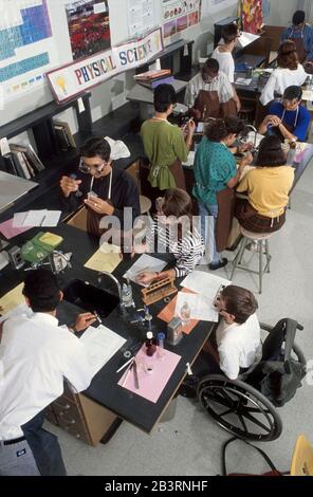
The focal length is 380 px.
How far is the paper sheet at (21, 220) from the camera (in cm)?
299.4
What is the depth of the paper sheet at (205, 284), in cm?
241.4
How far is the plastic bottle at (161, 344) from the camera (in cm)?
205.9
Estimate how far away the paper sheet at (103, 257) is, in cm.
259.8
